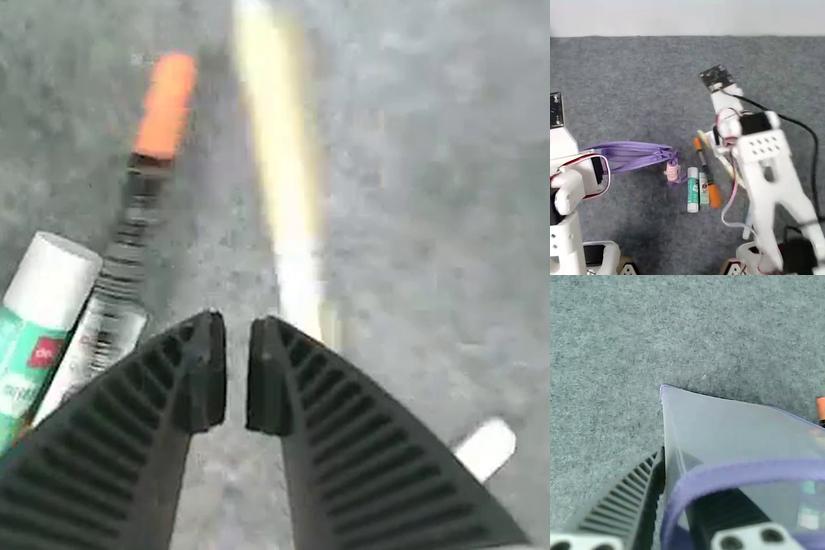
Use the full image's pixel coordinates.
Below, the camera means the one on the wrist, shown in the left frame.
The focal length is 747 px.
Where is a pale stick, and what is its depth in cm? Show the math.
Location: (281, 133)
Edges: (258, 174), (318, 166)
Size in the image = sqrt((318 - 258)^2 + (174 - 166)^2) = 61 px
Physical size: about 1.8 cm
Depth = focal length * physical size / size in the image = 747 * 1.8 / 61 = 22.0 cm
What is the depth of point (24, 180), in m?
0.214
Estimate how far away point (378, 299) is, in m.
0.224
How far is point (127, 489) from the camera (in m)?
0.089
